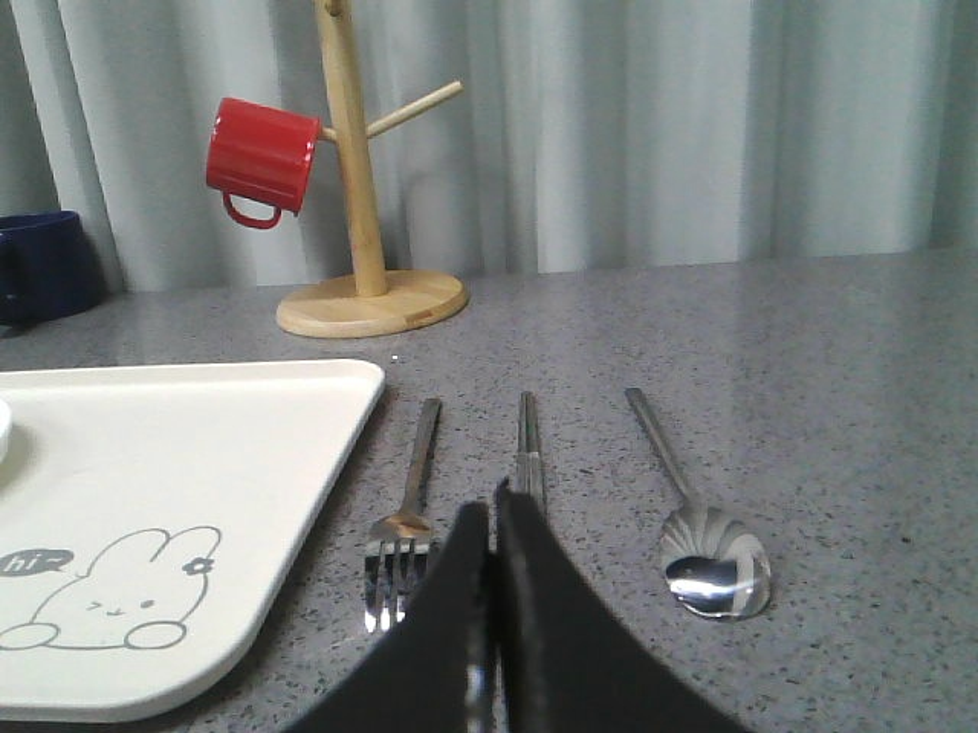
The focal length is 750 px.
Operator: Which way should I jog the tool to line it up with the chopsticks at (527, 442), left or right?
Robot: Right.
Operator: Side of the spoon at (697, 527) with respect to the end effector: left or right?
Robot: Right.
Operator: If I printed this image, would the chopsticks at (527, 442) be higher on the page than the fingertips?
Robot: Yes.
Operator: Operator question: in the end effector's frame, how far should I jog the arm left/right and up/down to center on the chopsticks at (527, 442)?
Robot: Right by 17 millimetres and down by 101 millimetres.
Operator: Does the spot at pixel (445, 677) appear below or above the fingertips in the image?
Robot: Below.
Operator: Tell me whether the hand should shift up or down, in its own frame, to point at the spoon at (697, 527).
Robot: Down.
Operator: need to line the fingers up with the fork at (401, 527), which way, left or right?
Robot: Left.
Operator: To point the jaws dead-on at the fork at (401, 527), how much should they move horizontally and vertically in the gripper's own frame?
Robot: Left by 35 millimetres and down by 90 millimetres.
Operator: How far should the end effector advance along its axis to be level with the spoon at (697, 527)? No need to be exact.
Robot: 142 millimetres.
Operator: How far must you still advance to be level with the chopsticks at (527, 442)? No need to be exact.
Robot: 230 millimetres.
